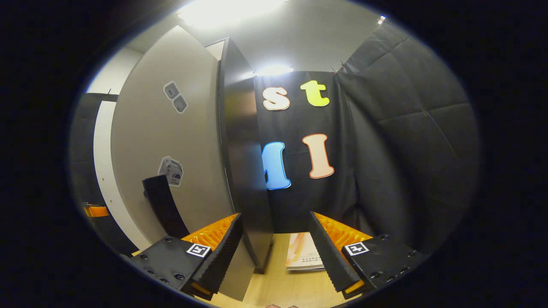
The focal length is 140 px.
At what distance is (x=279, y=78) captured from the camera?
2.988ft

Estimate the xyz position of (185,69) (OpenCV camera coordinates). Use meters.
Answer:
(-0.168, -0.186, 0.161)

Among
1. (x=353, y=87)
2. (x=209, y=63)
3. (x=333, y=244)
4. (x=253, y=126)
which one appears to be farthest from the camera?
(x=353, y=87)

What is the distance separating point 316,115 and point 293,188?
0.590 meters

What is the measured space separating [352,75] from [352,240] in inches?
42.32

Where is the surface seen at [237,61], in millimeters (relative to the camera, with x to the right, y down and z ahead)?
(-134, -379, 353)

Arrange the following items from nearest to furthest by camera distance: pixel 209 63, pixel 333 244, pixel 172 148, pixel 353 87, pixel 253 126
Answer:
pixel 333 244 → pixel 172 148 → pixel 209 63 → pixel 253 126 → pixel 353 87

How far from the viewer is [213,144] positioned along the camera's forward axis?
27.2 centimetres

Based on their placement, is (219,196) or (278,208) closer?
(219,196)

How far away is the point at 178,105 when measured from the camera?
0.165 metres

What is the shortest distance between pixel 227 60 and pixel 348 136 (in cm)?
90.1

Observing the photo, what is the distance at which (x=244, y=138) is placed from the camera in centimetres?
41.1

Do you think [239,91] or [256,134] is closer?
[239,91]

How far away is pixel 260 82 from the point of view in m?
0.886

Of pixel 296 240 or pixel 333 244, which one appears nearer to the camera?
pixel 333 244

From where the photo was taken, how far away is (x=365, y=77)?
21.93 inches

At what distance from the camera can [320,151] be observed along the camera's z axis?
85.5 cm

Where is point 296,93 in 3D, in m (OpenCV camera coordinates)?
(0.157, -0.530, 0.897)

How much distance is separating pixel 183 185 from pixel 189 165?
0.041m

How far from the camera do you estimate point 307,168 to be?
83.8 cm

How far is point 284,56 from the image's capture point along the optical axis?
1.460 m

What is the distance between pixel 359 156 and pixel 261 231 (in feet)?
2.521

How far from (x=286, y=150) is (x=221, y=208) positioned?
629 mm
